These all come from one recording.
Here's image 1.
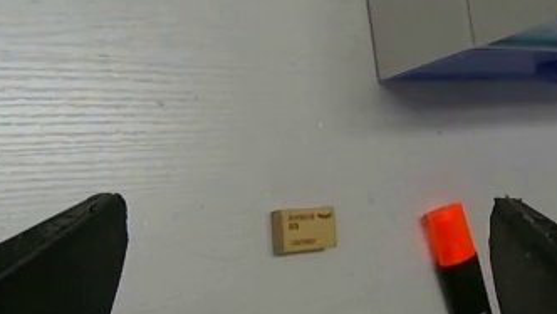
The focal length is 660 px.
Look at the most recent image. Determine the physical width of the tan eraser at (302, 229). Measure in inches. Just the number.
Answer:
0.9
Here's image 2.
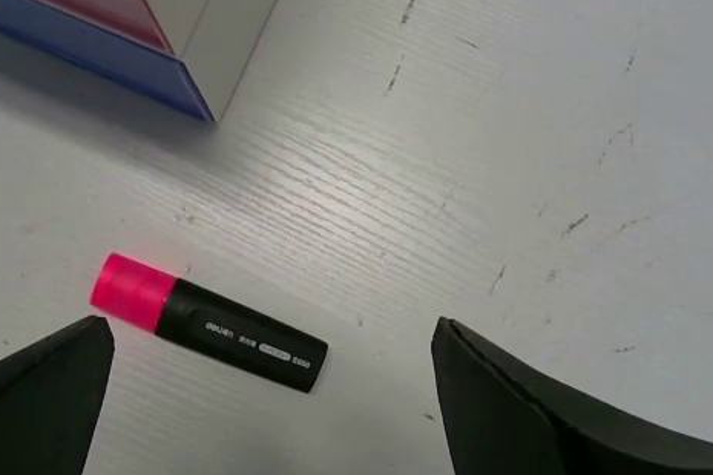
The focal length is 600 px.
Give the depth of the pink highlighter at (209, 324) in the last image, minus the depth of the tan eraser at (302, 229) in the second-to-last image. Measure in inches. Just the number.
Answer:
-3.3
